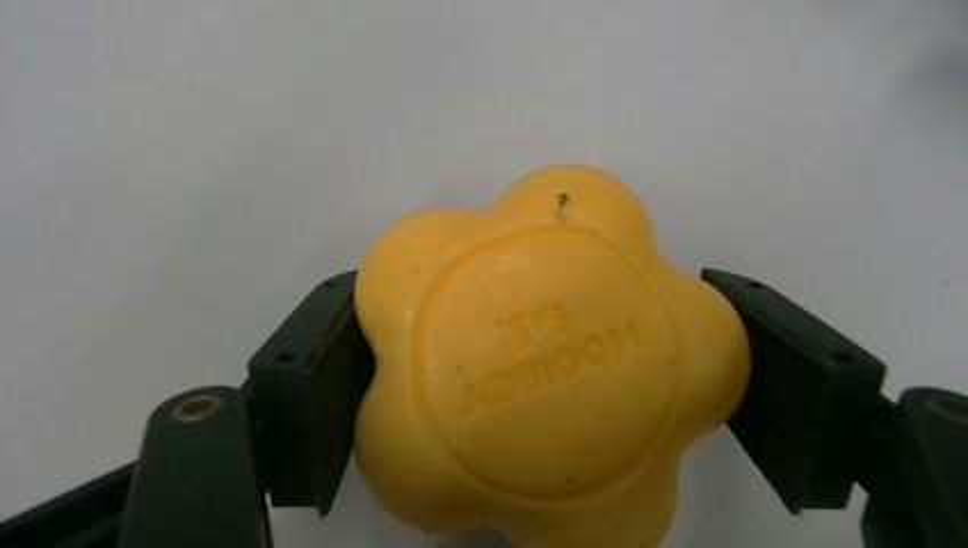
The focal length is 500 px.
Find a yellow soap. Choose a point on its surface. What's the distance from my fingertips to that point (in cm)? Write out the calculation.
Where the fingertips would meet: at (529, 302), depth ≈ 11.2 cm
Yellow soap: at (562, 352), depth ≈ 7.0 cm
Ahead = object depth - fingertip depth = 7.0 - 11.2 = -4.2 cm
Right of the fingertips ≈ 0.1 cm
Down from the fingertips ≈ 0.5 cm
Straight-line distance = √(ahead² + right² + down²) = √((-4.2)² + 0.1² + 0.5²) = 4.2 cm
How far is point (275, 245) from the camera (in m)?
0.11
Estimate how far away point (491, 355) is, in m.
0.07
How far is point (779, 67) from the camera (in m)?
0.12
